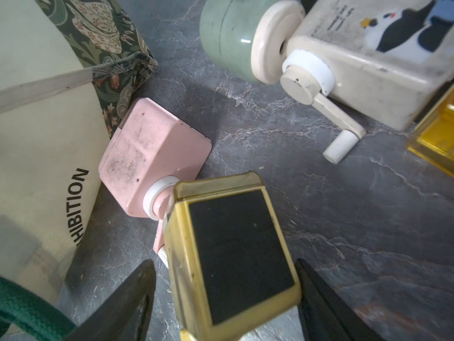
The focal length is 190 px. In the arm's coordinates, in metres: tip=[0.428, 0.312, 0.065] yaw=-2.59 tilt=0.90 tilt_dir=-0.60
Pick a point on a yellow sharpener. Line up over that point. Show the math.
Yellow sharpener: at (239, 237)
Where the gripper would land: (226, 276)
Gap right in the picture ~ 0.014 m
Gap up in the picture ~ 0.017 m
Picture right, in the arm's axes = (cos(yaw), sin(yaw)) = (cos(-2.59), sin(-2.59)) = (-0.852, -0.524)
Picture up, in the arm's axes = (-sin(yaw), cos(yaw)) = (0.524, -0.852)
Move = gap right * picture right + gap up * picture up = 0.014 * (-0.852, -0.524) + 0.017 * (0.524, -0.852) = (-0.003, -0.022) m
Target = tip + move = (0.428, 0.312) + (-0.003, -0.022) = (0.425, 0.290) m
Distance to move = sqrt((-0.003)**2 + (-0.022)**2) = 0.022 m
Lined up already (within 0.02 m)? 0.022 >= 0.02, so no
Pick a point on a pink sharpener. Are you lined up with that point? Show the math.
Pink sharpener: at (148, 157)
Where the gripper would land: (226, 276)
Gap right in the picture ~ -0.060 m
Gap up in the picture ~ 0.067 m
Picture right, in the arm's axes = (cos(yaw), sin(yaw)) = (cos(-2.59), sin(-2.59)) = (-0.852, -0.524)
Picture up, in the arm's axes = (-sin(yaw), cos(yaw)) = (0.524, -0.852)
Move = gap right * picture right + gap up * picture up = -0.060 * (-0.852, -0.524) + 0.067 * (0.524, -0.852) = (0.086, -0.026) m
Target = tip + move = (0.428, 0.312) + (0.086, -0.026) = (0.514, 0.286) m
Distance to move = sqrt(0.086**2 + (-0.026)**2) = 0.090 m
Lined up (within 0.02 m)? 0.090 >= 0.02, so no
